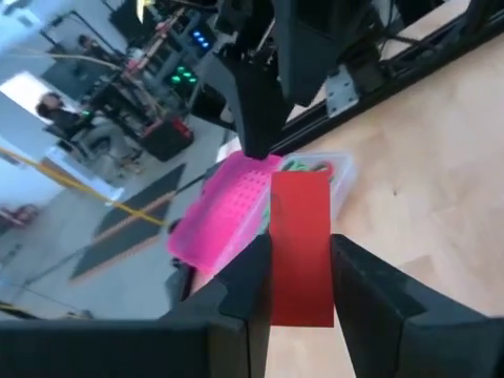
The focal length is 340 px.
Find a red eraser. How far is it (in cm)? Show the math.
Location: (300, 188)
Edges: (298, 172), (303, 325)
Apparent size = sqrt((303 - 298)^2 + (325 - 172)^2) = 153 px
Actual size: about 4.9 cm
Distance from the camera = focal length * actual size / apparent size = 340 * 4.9 / 153 = 10.9 cm
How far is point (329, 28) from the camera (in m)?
0.147
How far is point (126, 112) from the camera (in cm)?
423.1
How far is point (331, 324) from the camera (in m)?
0.101
